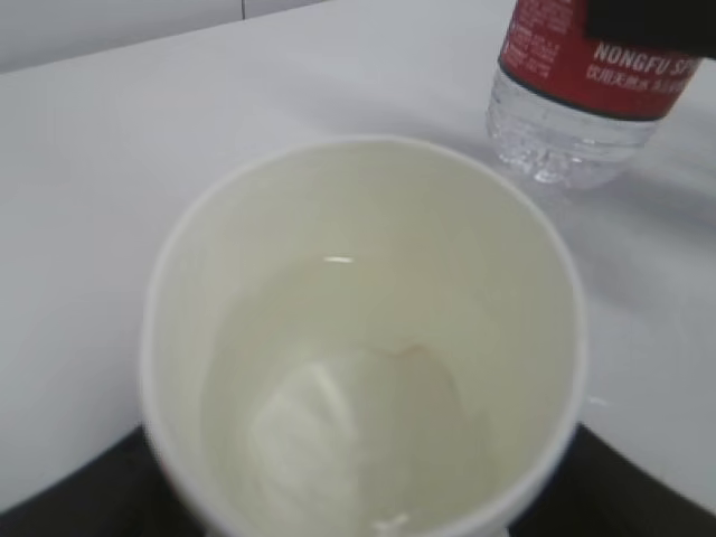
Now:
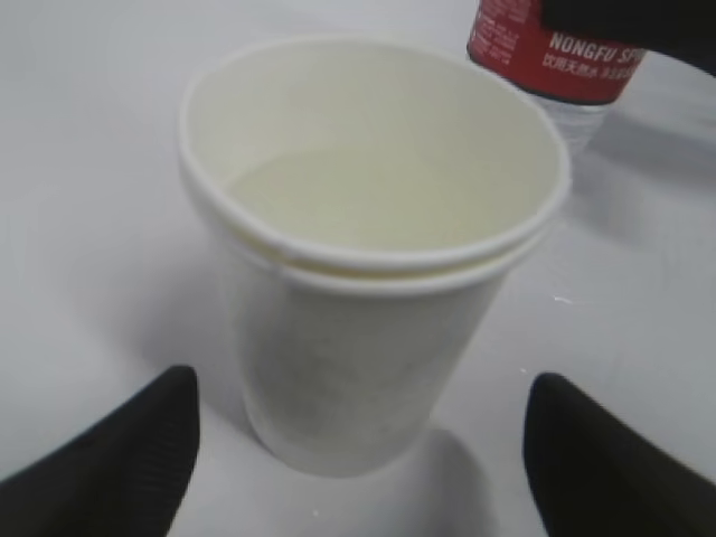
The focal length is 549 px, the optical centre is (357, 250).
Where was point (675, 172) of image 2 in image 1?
[697, 246]
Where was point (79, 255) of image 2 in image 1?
[79, 368]
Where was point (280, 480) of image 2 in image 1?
out of view
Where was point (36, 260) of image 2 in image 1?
[33, 375]
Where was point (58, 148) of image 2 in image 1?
[60, 241]
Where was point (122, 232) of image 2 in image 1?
[124, 338]
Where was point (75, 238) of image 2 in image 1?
[75, 348]
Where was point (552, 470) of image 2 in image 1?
on the gripper
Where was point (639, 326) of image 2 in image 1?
[675, 435]
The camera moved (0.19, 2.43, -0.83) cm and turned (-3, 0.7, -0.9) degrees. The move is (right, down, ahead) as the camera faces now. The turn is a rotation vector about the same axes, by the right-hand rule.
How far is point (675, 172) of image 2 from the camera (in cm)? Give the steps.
Same point in image 1: (697, 246)
Lens distortion: small
Corrected for the turn = (697, 246) rotated by (3, -0.7, 0.9) degrees = (689, 223)
Parallax in y = 223 − 172 = 51 px
Pixels from centre = 223 − 250 = -27 px
Depth = (focal length × move down − pixels from centre × move ahead) / parallax = (549 × 2.43 − (-27) × (-0.83)) / 51 = (1334.07 − 22.41) / 51 = 1311.66 / 51 = 25.7 cm
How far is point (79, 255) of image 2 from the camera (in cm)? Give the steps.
Same point in image 1: (79, 368)
Lens distortion: small
Corrected for the turn = (79, 368) rotated by (3, -0.7, 0.9) degrees = (72, 334)
Parallax in y = 334 − 255 = 79 px
Pixels from centre = 334 − 250 = 84 px
Depth = (focal length × move down − pixels from centre × move ahead) / parallax = (549 × 2.43 − 84 × (-0.83)) / 79 = (1334.07 − (-69.72)) / 79 = 1403.79 / 79 = 17.8 cm
